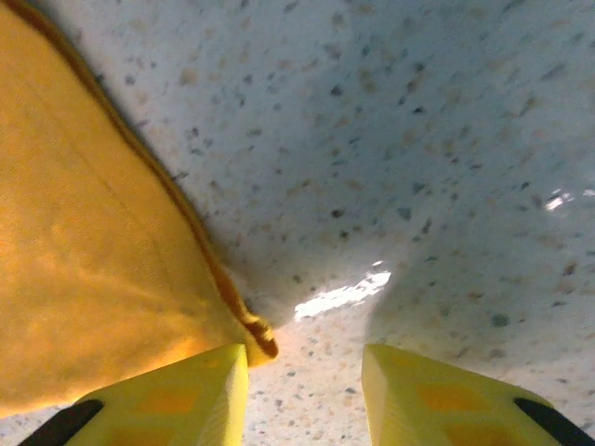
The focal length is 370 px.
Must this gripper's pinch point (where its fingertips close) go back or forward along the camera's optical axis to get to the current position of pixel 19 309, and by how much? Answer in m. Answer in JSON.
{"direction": "forward", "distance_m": 0.034}

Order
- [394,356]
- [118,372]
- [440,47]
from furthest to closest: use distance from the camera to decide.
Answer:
[118,372]
[394,356]
[440,47]

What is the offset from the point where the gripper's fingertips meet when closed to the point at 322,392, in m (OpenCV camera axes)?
(0.006, 0.015, 0.015)

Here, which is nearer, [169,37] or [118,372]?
[169,37]

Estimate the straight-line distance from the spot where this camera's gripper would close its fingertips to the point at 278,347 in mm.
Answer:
13

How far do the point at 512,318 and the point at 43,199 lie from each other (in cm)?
12.0

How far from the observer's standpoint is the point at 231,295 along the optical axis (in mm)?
97

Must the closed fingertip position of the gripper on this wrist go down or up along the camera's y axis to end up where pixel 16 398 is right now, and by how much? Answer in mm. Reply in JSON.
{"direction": "down", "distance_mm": 39}

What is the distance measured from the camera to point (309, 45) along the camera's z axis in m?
0.065

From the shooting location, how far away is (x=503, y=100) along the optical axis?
0.201 ft

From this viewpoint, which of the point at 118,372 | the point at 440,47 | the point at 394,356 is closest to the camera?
the point at 440,47

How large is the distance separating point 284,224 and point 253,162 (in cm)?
1.6

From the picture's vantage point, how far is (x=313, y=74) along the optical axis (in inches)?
2.65

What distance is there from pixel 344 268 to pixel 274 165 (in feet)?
0.094

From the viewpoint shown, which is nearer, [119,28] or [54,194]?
[119,28]

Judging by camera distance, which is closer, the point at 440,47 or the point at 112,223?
the point at 440,47

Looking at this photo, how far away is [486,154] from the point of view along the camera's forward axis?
0.066 meters

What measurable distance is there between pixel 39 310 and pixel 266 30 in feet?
0.397

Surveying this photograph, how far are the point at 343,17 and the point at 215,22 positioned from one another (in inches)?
0.95

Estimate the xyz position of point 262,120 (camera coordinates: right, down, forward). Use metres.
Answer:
(-0.007, -0.022, 0.074)

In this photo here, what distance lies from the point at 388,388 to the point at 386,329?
0.023m

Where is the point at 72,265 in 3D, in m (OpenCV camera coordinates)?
(-0.069, 0.012, 0.109)

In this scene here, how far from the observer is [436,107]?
0.211 feet

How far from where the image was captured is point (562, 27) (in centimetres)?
5.5

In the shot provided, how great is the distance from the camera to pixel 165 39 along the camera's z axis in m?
0.072

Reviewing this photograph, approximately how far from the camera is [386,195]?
74 millimetres

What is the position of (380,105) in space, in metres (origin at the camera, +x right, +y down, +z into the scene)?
(0.015, -0.022, 0.067)
